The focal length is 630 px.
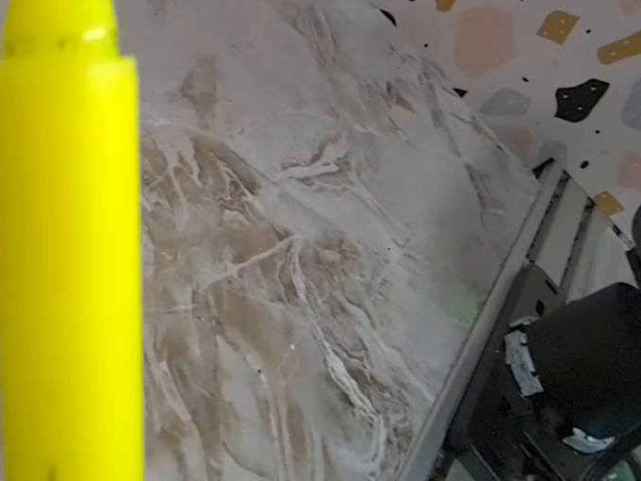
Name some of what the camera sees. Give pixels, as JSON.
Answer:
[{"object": "yellow pen", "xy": [65, 262]}]

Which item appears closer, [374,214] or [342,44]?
[374,214]

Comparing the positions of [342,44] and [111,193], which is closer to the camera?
[111,193]

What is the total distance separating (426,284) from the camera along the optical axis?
42.4cm

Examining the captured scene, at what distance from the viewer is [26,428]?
53 millimetres

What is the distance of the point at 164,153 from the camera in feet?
1.023

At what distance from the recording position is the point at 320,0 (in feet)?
1.822

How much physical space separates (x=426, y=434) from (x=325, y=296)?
0.241 ft

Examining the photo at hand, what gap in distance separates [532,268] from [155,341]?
1.088 ft

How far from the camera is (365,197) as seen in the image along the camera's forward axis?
428 mm

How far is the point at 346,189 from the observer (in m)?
0.418

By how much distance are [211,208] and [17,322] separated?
268mm

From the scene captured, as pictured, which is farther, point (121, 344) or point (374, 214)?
point (374, 214)

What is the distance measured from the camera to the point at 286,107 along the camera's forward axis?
1.378ft

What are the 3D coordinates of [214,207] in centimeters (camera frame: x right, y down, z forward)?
(-5.2, -1.4, 31.9)

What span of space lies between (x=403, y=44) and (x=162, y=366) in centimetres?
45.3

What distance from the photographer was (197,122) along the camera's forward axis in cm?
34.5

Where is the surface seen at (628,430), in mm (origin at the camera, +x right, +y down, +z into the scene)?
(140, 85, 402)
